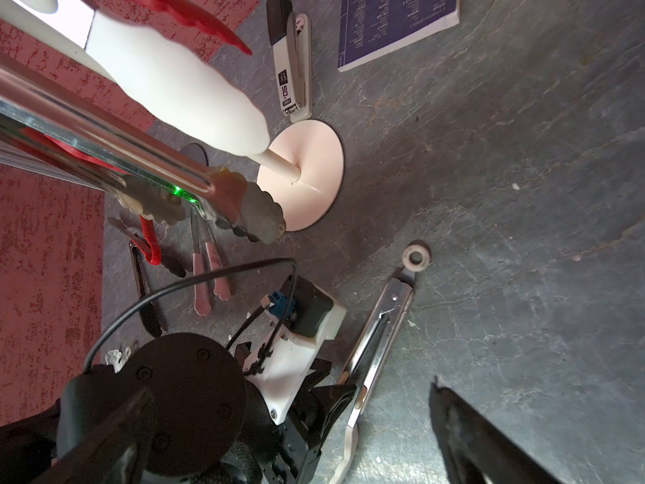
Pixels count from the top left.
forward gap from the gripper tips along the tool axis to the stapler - 14.0 inches.
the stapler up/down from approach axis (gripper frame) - Up 4.9 inches.
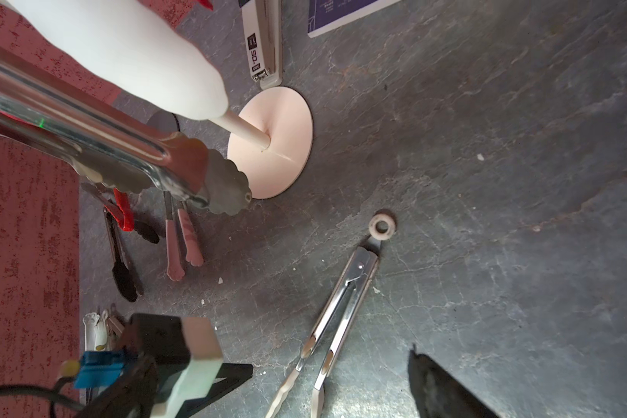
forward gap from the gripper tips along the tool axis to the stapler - 12.5 inches.
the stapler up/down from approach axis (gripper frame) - Up 5.4 inches.
